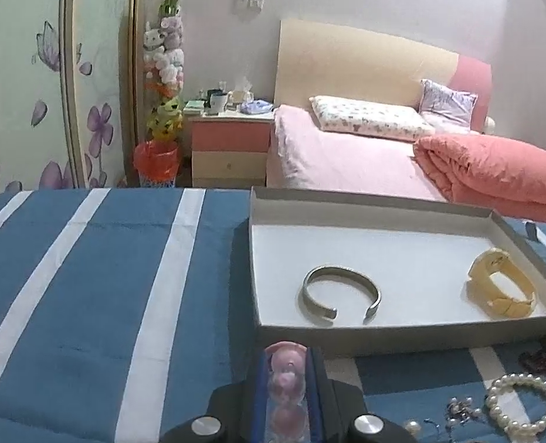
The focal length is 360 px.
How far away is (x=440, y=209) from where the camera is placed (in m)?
0.424

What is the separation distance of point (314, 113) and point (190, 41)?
881mm

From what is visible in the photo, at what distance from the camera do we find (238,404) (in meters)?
0.085

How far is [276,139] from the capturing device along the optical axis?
179.8cm

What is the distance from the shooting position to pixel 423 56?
2.014m

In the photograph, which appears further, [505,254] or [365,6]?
[365,6]

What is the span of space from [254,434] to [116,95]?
82.32 inches

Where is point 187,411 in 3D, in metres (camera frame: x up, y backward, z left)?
(-0.115, -0.196, 0.054)

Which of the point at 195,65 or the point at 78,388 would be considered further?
the point at 195,65

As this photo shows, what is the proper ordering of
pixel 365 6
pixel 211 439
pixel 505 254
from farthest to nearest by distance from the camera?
pixel 365 6
pixel 505 254
pixel 211 439

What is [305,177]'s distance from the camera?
51.64 inches

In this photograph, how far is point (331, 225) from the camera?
15.86 inches

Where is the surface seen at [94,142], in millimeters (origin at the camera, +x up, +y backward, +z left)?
(404, -1573, 860)

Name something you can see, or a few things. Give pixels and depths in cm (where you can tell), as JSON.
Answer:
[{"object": "grey tray", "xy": [410, 340], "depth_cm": 23.6}, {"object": "silver cuff", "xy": [340, 290], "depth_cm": 30.6}, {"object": "cream watch", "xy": [501, 290]}, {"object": "pink bead bracelet", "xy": [287, 422]}]

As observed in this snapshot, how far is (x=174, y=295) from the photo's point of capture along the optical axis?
0.288 metres

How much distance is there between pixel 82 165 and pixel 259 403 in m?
1.597

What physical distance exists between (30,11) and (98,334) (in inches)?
48.77

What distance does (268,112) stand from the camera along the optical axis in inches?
78.91
